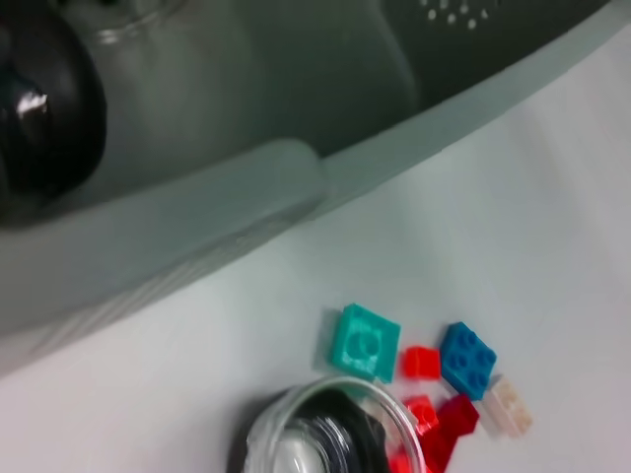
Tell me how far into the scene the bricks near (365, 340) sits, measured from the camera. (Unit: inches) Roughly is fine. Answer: 12in.
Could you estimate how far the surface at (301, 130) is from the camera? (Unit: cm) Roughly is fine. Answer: 33cm.
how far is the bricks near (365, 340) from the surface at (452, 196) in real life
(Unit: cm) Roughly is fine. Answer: 13cm.
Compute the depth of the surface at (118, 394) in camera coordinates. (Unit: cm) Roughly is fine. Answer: 24cm.
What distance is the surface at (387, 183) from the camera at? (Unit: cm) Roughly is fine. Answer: 36cm.
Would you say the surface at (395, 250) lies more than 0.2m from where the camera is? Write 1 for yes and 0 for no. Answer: 1
